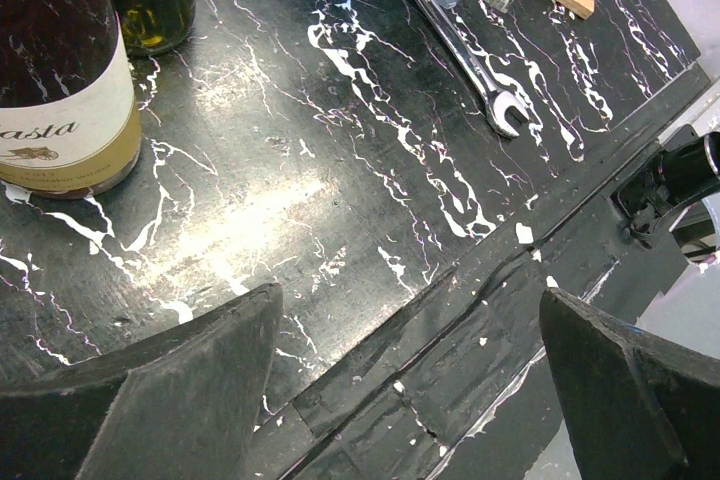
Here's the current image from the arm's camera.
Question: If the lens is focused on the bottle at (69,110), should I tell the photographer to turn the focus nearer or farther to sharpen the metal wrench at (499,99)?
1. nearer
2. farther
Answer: 2

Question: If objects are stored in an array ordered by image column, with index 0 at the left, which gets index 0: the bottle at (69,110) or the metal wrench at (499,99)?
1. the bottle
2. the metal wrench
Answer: 1

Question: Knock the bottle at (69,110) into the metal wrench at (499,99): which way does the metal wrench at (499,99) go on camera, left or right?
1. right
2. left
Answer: 1

